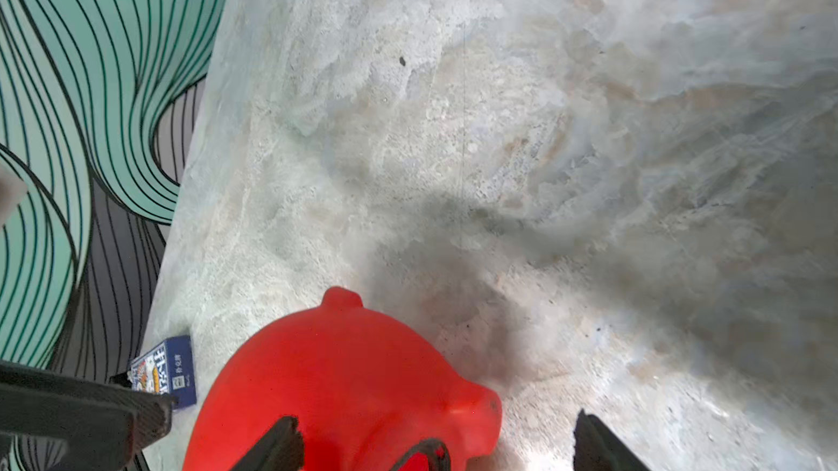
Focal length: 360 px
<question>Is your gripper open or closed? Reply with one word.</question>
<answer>Open</answer>
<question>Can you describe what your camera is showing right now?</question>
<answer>A shiny, rounded red object with small bumps sits at the bottom of the view on a mottled grey, stone-like surface. To the left there is a small dark blue box with printing on it, next to fabric patterned with wavy dark lines on mint green and grey. Dark, out-of-focus parts stick into view along the bottom and left edges.</answer>
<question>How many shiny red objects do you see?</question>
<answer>There is one shiny red object.</answer>
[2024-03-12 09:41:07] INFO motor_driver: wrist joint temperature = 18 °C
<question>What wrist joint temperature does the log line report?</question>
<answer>The log line reports a wrist joint temperature of 18 °C.</answer>
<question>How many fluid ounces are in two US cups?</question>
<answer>16 fluid ounces</answer>
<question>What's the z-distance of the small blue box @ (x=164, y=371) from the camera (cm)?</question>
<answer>About 32.0 cm</answer>
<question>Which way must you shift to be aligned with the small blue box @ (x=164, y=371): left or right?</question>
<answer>Left</answer>
